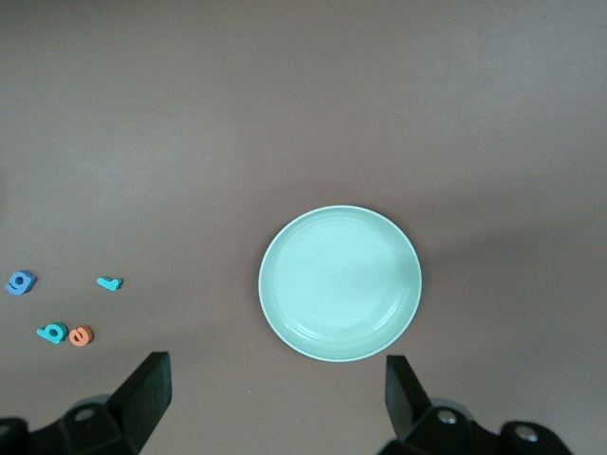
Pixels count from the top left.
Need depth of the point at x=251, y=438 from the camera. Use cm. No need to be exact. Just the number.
51

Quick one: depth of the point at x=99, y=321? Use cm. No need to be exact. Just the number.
48

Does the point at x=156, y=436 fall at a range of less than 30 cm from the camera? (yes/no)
no

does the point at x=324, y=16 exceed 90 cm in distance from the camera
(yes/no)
no

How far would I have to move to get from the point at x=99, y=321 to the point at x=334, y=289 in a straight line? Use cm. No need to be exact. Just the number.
31

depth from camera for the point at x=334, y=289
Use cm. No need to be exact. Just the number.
47

